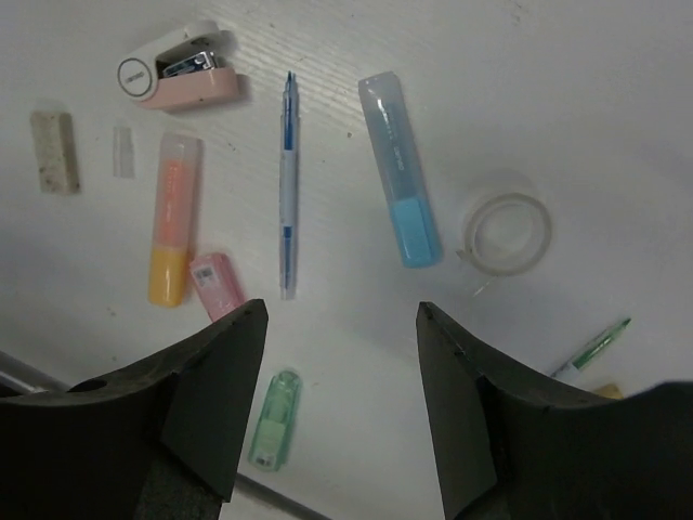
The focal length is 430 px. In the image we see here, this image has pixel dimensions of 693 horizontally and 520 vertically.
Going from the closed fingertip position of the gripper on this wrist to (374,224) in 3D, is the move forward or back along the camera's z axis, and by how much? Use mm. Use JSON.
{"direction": "forward", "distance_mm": 126}

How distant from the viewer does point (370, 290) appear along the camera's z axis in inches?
11.35

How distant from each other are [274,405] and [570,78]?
0.945 ft

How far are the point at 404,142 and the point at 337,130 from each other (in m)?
0.043

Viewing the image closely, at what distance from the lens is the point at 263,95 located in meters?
0.262

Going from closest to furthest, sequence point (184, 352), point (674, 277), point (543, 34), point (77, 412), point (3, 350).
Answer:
point (77, 412) → point (184, 352) → point (543, 34) → point (674, 277) → point (3, 350)

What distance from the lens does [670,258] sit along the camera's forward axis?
0.258 metres

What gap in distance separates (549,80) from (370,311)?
0.585 feet

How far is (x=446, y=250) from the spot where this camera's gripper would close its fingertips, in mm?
142

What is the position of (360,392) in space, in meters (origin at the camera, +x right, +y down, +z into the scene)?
(0.003, 0.099, 0.311)

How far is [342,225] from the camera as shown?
0.278 meters

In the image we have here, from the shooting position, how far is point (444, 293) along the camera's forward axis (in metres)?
0.282

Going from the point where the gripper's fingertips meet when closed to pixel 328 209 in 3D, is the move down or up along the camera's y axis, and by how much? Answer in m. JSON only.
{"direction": "up", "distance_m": 0.050}

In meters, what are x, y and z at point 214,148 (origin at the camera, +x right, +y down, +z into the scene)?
(-0.092, -0.070, 0.275)

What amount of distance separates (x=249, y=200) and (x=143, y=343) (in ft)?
0.475

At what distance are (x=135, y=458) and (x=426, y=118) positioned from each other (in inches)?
9.21

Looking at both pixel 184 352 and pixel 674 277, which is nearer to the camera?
pixel 184 352

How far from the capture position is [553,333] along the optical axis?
0.280m

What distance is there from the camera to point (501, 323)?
0.283 meters

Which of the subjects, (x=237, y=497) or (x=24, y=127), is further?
(x=237, y=497)

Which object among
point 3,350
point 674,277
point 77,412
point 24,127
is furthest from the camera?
point 3,350

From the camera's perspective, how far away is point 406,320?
291 mm

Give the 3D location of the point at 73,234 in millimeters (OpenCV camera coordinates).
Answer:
(-205, -16, 305)

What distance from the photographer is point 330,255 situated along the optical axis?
0.934 ft

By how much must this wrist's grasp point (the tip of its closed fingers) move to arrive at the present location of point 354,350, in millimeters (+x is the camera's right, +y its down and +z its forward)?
(5, 47, 153)

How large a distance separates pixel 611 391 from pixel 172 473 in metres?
0.292

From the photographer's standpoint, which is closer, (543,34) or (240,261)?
(543,34)
